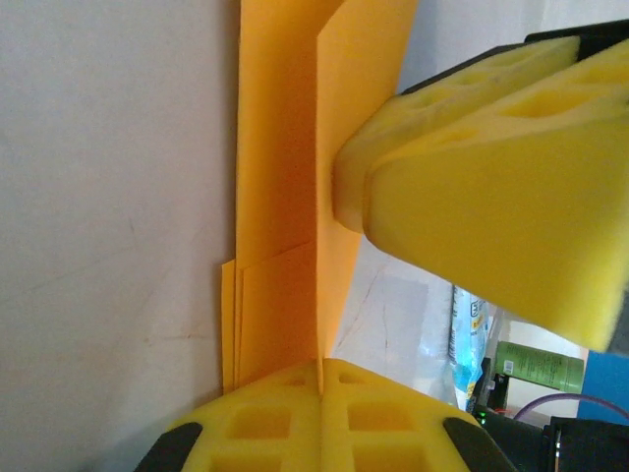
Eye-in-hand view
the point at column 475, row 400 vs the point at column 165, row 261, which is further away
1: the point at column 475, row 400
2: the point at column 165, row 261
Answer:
1: the point at column 475, row 400
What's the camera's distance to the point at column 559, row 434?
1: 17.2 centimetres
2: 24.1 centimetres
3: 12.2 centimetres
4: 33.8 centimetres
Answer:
4: 33.8 centimetres
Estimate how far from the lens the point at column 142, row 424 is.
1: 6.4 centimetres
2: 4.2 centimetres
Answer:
1: 6.4 centimetres
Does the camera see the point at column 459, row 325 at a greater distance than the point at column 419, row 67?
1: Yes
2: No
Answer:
1: Yes
